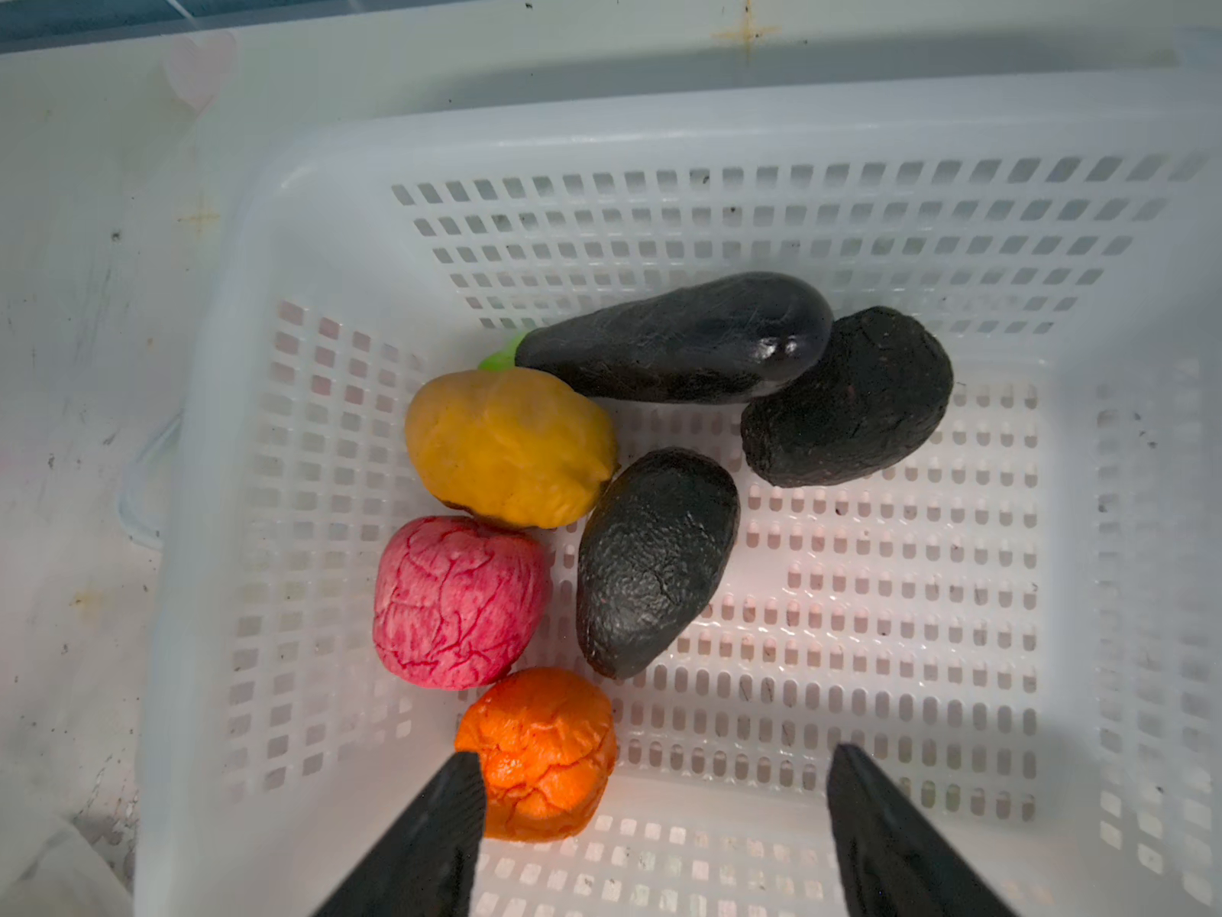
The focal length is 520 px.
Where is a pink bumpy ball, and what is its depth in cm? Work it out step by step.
Pixel: (457, 600)
Opposite edges: (375, 595), (543, 611)
Span in pixels = √((543 - 375)² + (611 - 595)²) = 169 px
Physical span ≈ 6.3 cm
Depth = focal length × physical span / span in pixels = 520 × 6.3 / 169 = 19.4 cm
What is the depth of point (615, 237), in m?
0.191
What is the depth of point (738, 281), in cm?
17.9
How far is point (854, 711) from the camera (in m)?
0.227
